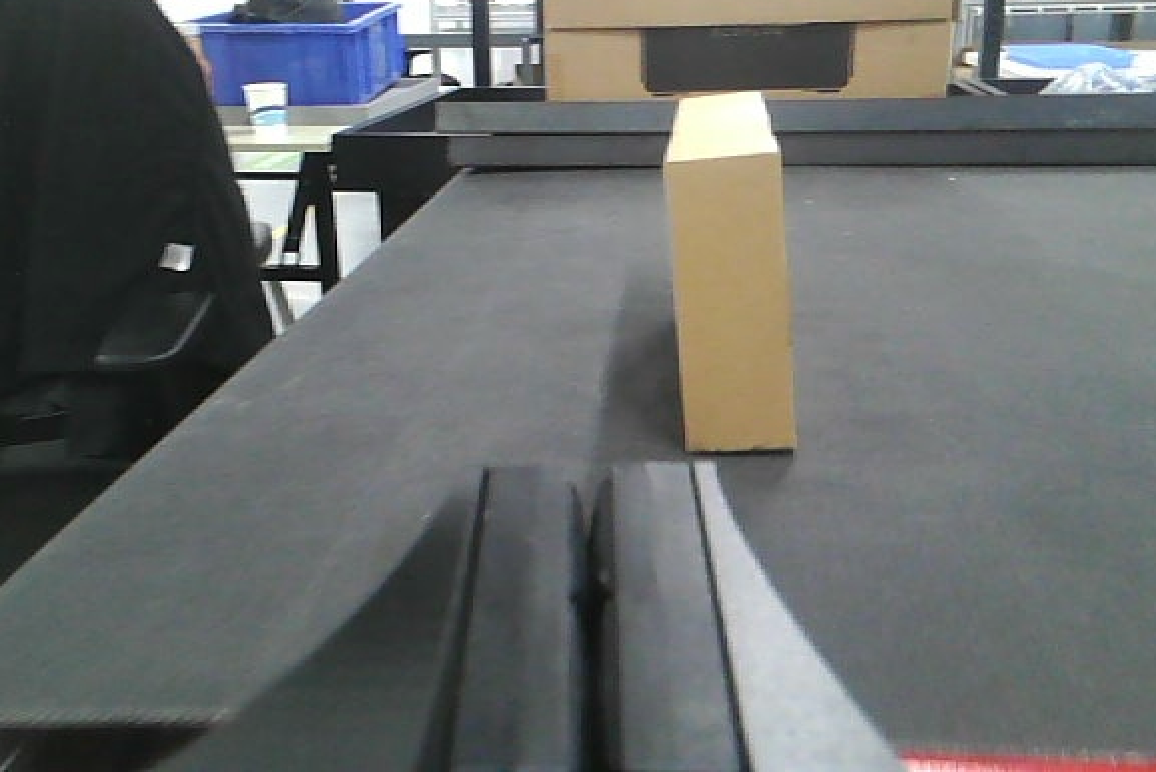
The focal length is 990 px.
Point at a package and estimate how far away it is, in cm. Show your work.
Location: (724, 179)
Edges: (674, 278), (788, 269)
Apparent span = √((788 − 674)² + (278 − 269)²) = 114 px
Physical span ≈ 5.2 cm
Depth = focal length × physical span / apparent span = 990 × 5.2 / 114 = 45.2 cm
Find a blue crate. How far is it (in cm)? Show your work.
Location: (349, 61)
Edges: (299, 25), (306, 105)
Apparent span = √((306 − 299)² + (105 − 25)²) = 80 px
Physical span ≈ 14.0 cm
Depth = focal length × physical span / apparent span = 990 × 14.0 / 80 = 173.2 cm
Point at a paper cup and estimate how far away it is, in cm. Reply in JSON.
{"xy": [265, 99], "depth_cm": 167.6}
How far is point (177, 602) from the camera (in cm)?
39.3
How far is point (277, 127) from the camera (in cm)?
168.9
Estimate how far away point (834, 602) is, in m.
0.377
